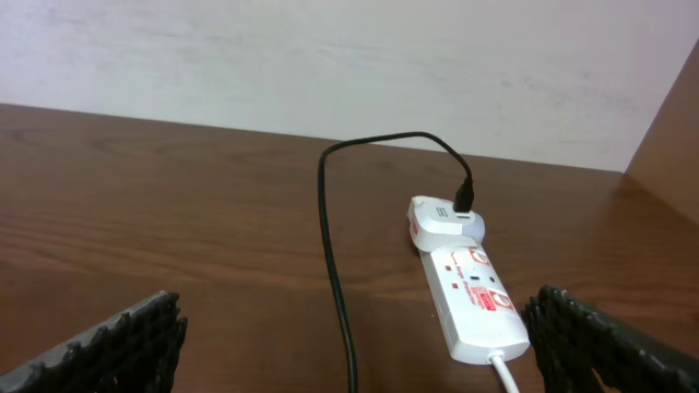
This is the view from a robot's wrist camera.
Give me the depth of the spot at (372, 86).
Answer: 57.8 centimeters
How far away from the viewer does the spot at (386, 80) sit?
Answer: 57.3 centimeters
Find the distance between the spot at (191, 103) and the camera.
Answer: 58.5 centimeters
